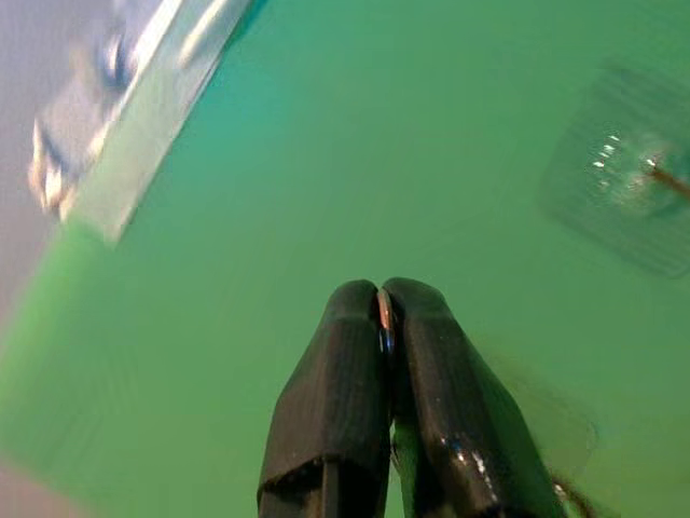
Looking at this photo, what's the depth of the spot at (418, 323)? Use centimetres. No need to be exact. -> 7 centimetres
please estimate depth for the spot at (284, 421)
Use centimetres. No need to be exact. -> 7 centimetres
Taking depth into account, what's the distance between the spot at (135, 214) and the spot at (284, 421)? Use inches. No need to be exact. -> 4 inches
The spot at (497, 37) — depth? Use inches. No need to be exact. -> 5 inches
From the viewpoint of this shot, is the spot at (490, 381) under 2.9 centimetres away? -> no
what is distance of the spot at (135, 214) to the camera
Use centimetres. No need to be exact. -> 15 centimetres
